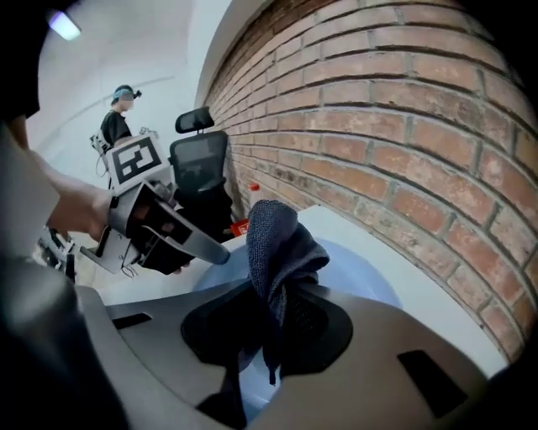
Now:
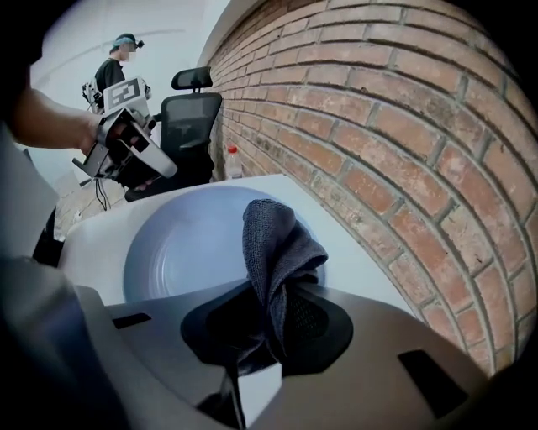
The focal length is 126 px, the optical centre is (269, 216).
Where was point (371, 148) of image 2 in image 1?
[415, 166]
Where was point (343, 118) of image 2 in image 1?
[377, 138]
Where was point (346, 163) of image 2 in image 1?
[391, 185]
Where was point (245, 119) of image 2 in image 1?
[258, 152]
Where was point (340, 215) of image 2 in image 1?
[394, 240]
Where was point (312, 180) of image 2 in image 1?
[354, 207]
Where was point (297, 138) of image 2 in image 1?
[326, 165]
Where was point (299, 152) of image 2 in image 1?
[332, 180]
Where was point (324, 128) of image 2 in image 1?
[358, 151]
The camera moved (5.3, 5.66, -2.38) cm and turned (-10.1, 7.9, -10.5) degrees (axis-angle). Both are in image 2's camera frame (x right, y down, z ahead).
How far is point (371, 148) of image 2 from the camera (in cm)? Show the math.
In image 1: (415, 166)
Lens distortion: too large to triangulate
Depth by eye ≈ 16.8 cm
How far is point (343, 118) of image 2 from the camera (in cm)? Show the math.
In image 1: (377, 138)
Lens distortion: too large to triangulate
Depth by eye ≈ 18.9 cm
